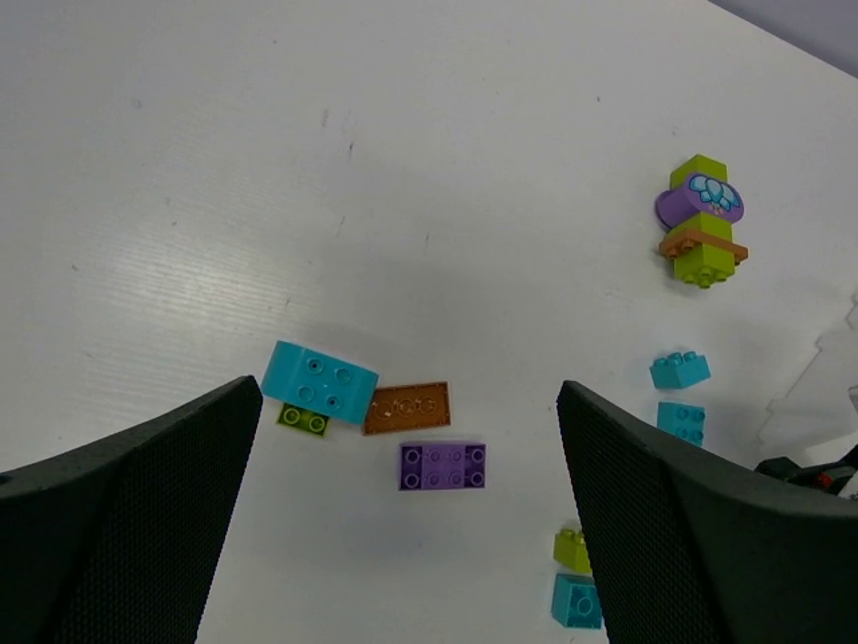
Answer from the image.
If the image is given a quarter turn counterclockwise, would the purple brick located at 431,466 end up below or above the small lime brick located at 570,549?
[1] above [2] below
2
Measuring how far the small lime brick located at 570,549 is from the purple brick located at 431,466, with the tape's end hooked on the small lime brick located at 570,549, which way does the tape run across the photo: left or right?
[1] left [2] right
1
